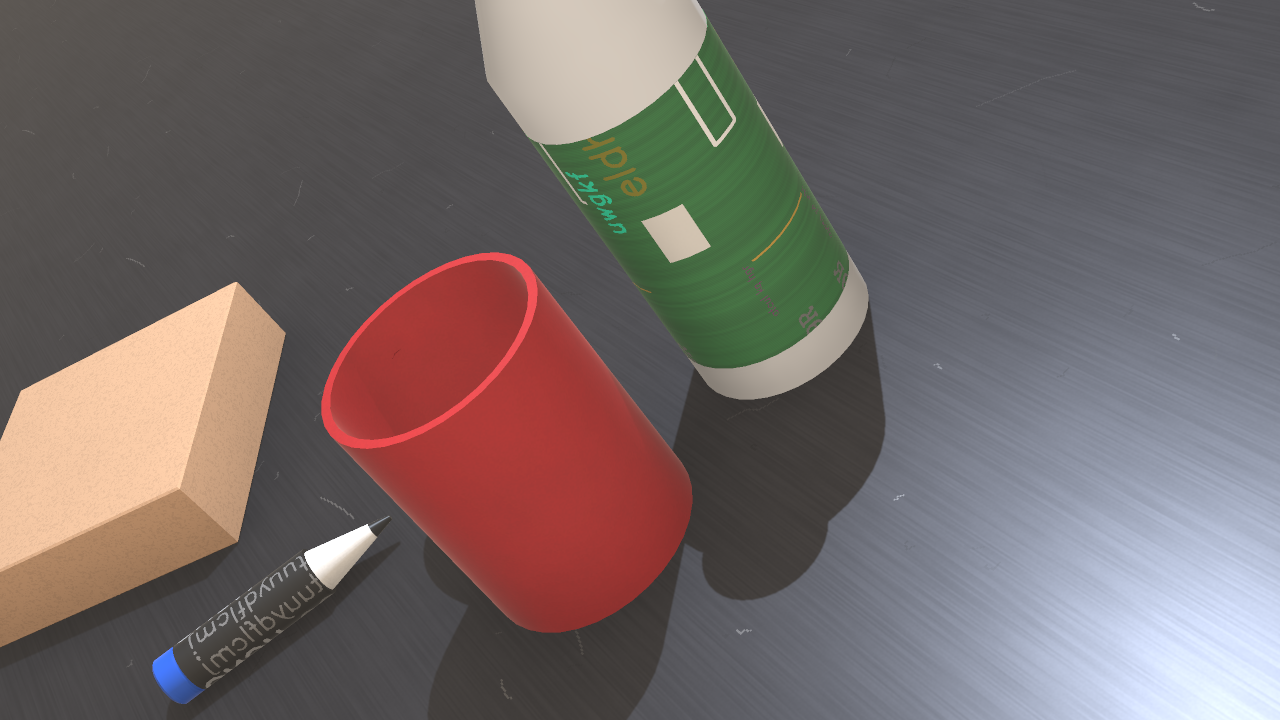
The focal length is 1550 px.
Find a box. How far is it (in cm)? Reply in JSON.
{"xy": [133, 460], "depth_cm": 58.9}
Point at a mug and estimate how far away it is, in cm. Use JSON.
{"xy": [515, 450], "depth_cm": 41.2}
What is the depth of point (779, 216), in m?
0.448
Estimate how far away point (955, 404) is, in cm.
43.8
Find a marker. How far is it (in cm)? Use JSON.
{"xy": [260, 614], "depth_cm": 51.5}
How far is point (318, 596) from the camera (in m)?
0.518
